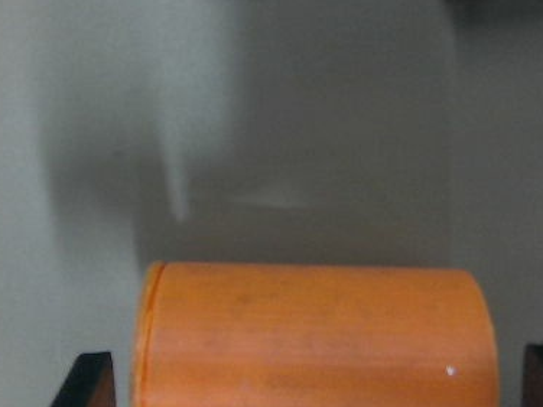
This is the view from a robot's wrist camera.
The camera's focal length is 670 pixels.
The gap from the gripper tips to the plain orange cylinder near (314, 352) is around 1.5 cm.
